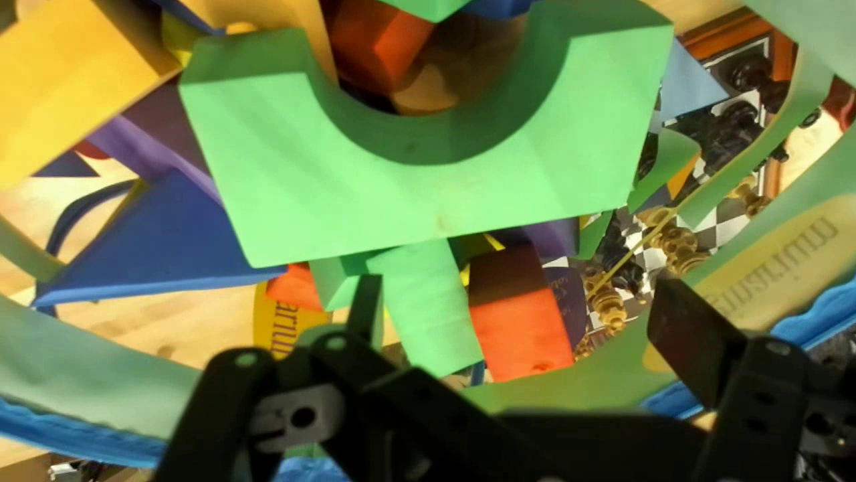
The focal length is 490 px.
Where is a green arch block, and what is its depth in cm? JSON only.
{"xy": [414, 193], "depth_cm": 17.8}
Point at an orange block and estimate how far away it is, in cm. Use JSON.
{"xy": [521, 327], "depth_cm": 21.0}
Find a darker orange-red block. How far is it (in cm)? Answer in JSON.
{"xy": [378, 40], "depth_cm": 16.9}
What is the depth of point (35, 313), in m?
0.204
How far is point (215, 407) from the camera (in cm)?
9.2
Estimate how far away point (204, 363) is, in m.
0.599
